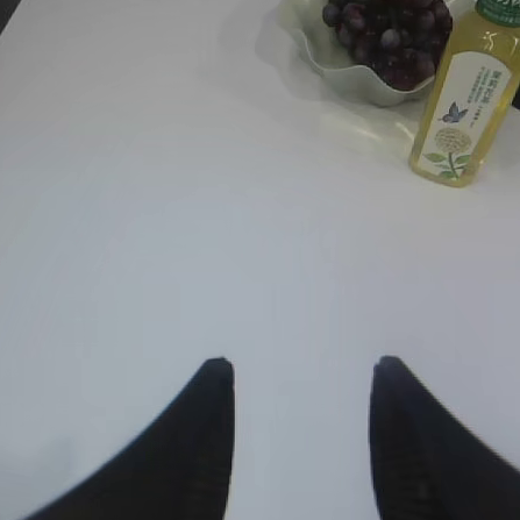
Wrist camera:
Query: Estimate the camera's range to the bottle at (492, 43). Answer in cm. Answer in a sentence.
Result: I'd say 40.0 centimetres.
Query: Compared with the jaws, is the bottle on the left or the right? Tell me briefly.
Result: Right, as far as I can tell.
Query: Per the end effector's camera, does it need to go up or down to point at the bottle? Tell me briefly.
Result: Direction: up.
